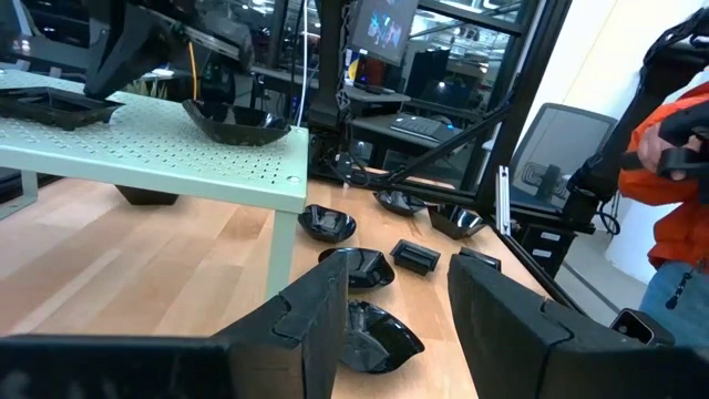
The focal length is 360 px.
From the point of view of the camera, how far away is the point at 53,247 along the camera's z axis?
1.171 feet

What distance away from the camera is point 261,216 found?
53.1cm

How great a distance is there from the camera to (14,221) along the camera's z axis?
1.251 feet

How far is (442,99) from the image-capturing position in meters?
2.255

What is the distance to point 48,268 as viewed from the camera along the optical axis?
12.87 inches

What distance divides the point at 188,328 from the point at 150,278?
0.083 meters

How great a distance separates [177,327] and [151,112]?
0.213m

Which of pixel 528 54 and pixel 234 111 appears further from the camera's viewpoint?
pixel 528 54

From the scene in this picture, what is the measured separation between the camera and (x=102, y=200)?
0.467 meters

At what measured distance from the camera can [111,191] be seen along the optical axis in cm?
49.6

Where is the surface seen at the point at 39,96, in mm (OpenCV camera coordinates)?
(-244, -81, 272)

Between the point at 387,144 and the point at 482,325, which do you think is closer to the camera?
the point at 482,325

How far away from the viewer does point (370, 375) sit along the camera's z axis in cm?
29.4

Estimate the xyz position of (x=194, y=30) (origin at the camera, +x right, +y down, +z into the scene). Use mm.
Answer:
(-137, -145, 299)

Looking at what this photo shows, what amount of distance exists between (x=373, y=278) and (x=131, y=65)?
30.4cm

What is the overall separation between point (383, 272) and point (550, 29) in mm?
524

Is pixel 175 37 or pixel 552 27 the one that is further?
pixel 552 27
